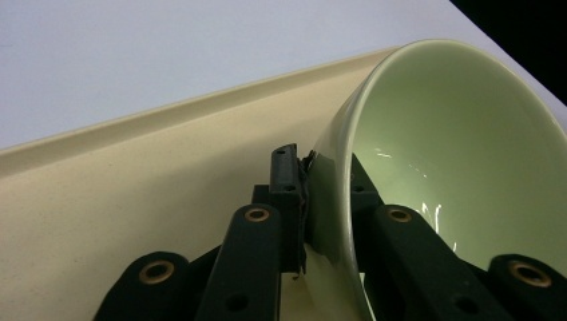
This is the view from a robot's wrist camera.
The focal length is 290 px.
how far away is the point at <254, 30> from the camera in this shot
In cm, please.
about 25.7cm

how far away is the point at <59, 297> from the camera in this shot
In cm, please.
about 11.9cm

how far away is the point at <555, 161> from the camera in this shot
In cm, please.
about 13.8cm

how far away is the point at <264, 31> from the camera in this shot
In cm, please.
about 26.1cm

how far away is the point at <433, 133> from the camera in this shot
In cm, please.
about 17.2cm

